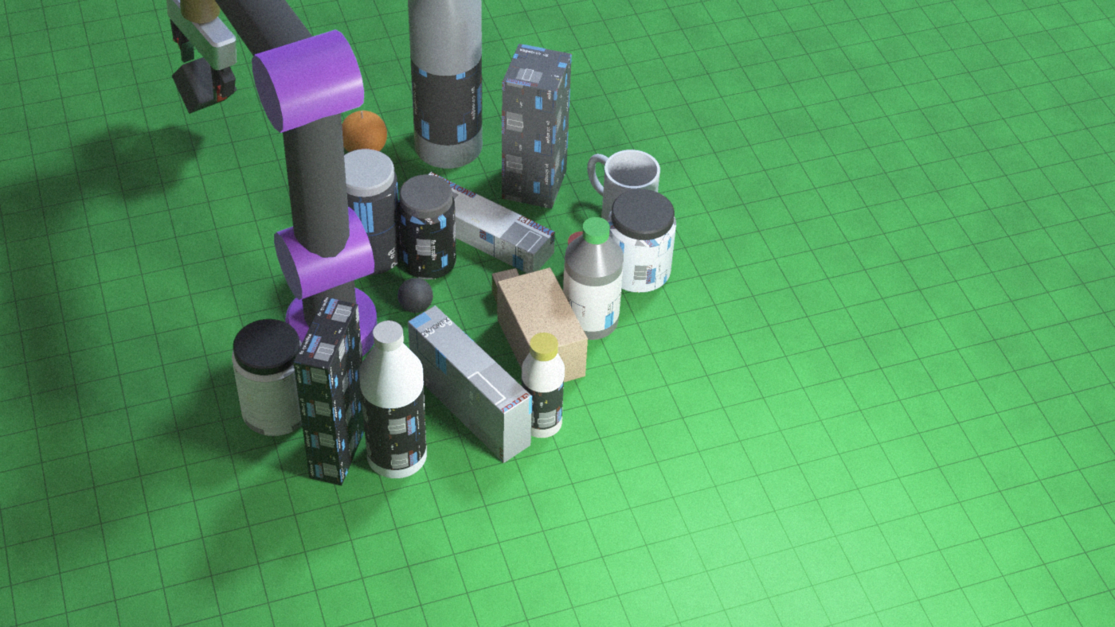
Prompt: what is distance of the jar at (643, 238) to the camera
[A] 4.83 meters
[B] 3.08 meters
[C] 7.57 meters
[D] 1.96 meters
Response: D

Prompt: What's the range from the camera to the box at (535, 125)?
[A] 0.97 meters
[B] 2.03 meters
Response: B

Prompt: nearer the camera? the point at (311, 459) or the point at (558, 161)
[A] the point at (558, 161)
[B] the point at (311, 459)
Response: B

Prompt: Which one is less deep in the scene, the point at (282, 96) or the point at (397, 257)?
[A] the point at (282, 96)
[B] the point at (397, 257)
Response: A

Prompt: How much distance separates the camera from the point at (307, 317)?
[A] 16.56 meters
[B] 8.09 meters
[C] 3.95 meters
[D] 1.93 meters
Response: D

